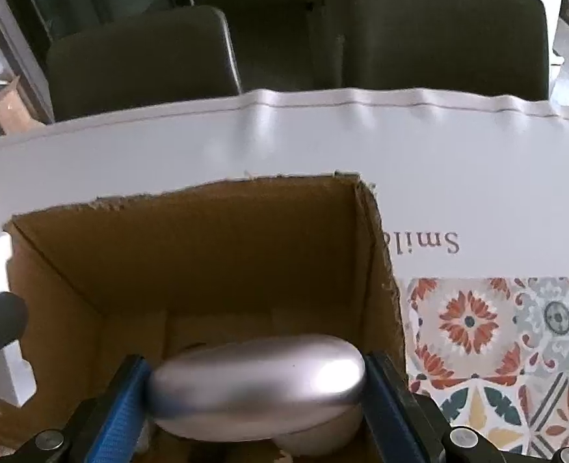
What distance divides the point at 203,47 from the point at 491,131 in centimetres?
41.8

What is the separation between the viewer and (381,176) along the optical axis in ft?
1.366

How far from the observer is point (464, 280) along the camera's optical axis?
0.328 m

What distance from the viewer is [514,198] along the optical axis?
377 mm

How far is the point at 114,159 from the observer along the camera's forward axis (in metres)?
0.498

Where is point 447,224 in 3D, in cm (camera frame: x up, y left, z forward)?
(0.8, -15.8, 36.7)

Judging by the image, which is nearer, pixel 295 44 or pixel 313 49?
pixel 313 49

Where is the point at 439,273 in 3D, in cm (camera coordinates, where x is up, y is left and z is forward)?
(-3.5, -13.7, 33.6)

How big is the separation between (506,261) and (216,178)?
0.317 meters

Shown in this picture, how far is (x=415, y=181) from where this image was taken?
40.6 centimetres

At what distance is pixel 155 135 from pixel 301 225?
0.362m

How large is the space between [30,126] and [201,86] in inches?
56.36

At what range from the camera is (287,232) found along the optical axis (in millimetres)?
240

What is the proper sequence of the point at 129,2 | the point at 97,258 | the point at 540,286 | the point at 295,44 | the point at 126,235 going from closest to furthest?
the point at 126,235, the point at 97,258, the point at 540,286, the point at 129,2, the point at 295,44

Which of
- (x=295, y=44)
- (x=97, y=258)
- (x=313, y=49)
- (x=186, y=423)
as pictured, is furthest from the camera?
(x=295, y=44)

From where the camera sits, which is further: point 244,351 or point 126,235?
point 126,235

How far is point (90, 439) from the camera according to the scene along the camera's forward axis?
7.1 centimetres

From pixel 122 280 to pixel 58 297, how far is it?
5.4cm

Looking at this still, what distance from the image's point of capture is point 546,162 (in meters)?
0.404

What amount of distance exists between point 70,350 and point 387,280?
0.250 meters

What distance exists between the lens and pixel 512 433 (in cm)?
24.1

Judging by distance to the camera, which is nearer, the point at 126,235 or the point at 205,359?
the point at 205,359

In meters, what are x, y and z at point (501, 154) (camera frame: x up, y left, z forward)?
(0.093, -0.257, 0.419)
